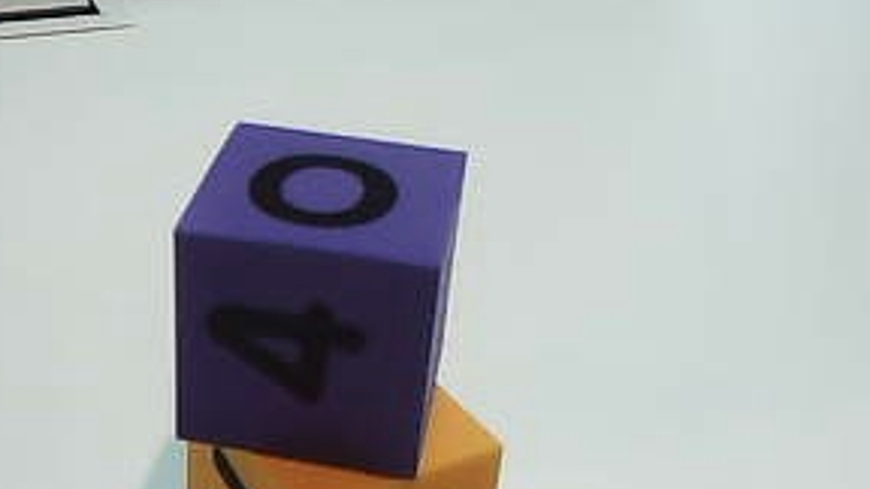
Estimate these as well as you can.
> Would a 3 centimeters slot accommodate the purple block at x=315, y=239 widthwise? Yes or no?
No
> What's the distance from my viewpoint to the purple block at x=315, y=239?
25.8 centimeters
